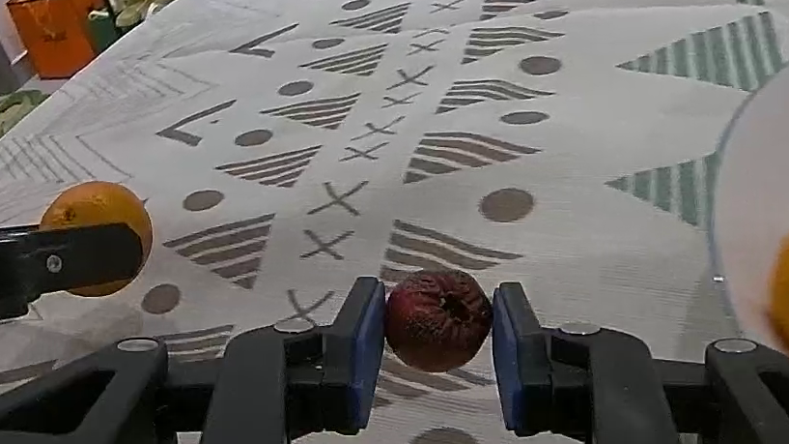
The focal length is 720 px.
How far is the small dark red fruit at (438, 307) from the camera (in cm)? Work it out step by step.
Actual span: about 1.8 cm
Endpoints: (438, 271), (438, 372)
Apparent span = 372 - 271 = 101 px
Depth = focal length * actual span / apparent span = 720 * 1.8 / 101 = 12.8 cm
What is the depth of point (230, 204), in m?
0.279
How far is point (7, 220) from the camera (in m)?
0.316
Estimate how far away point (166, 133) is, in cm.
35.6
